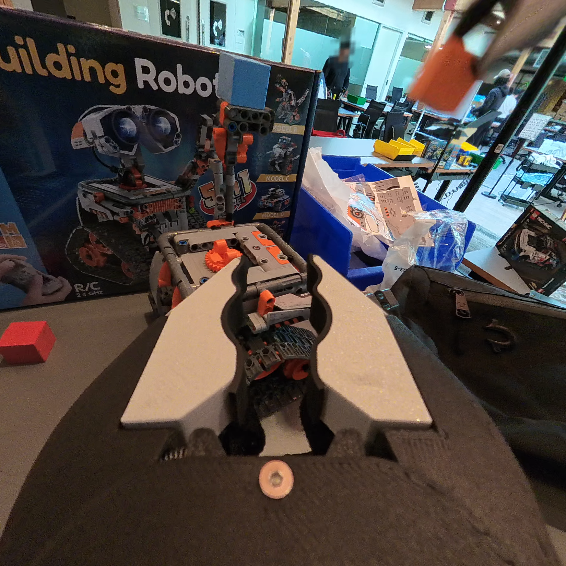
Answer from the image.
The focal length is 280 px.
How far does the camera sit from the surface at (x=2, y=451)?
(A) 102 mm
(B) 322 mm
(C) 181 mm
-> C
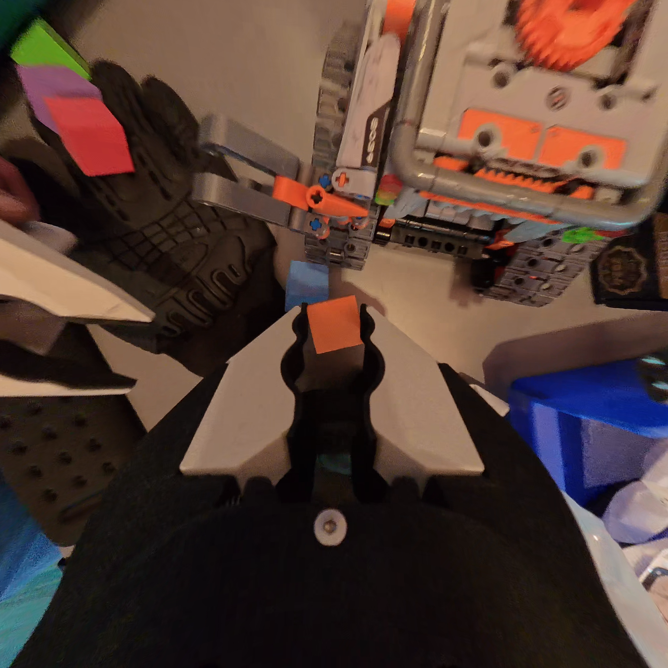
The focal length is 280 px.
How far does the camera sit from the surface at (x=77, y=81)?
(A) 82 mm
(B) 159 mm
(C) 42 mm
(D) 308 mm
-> B
